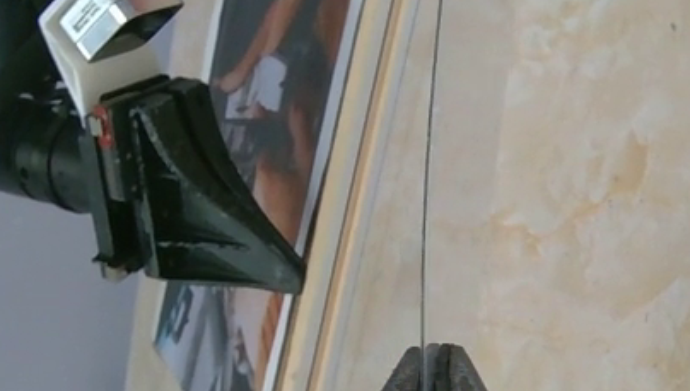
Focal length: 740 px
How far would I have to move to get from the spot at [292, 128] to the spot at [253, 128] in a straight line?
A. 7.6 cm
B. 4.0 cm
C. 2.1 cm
A. 7.6 cm
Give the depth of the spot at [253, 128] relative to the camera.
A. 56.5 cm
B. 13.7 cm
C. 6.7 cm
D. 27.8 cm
A. 56.5 cm
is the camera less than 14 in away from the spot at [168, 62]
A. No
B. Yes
A. No
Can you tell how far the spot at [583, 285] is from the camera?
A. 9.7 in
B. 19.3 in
A. 9.7 in
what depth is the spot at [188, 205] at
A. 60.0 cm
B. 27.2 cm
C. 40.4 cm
C. 40.4 cm
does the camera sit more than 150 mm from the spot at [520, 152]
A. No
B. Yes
B. Yes
